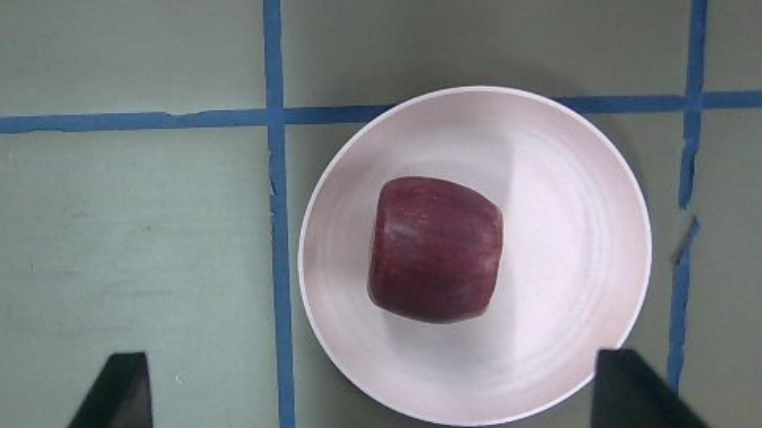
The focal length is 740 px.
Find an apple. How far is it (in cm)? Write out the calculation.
Pixel: (438, 230)
Opposite edges: (424, 319), (447, 181)
Apparent size = √((447 - 424)² + (319 - 181)²) = 140 px
Physical size ≈ 7.1 cm
Depth = focal length · physical size / apparent size = 740 · 7.1 / 140 = 37.5 cm
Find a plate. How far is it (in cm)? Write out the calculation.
Pixel: (575, 265)
Opposite edges: (350, 380), (599, 130)
Apparent size = √((599 - 350)² + (380 - 130)²) = 353 px
Physical size ≈ 19.8 cm
Depth = focal length · physical size / apparent size = 740 · 19.8 / 353 = 41.5 cm
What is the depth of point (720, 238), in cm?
43.9
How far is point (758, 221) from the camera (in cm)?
43.6
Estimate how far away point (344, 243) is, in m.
0.43
